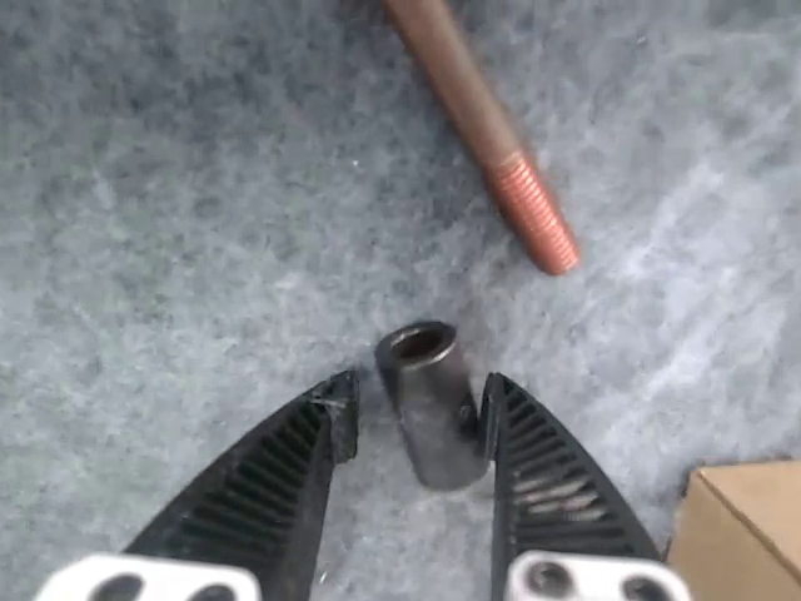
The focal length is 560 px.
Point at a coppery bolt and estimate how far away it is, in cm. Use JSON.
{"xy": [483, 130], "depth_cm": 11.2}
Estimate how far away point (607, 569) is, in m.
0.073
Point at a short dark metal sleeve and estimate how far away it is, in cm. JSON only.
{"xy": [431, 407], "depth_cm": 12.0}
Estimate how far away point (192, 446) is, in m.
0.132
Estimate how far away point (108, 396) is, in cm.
12.5
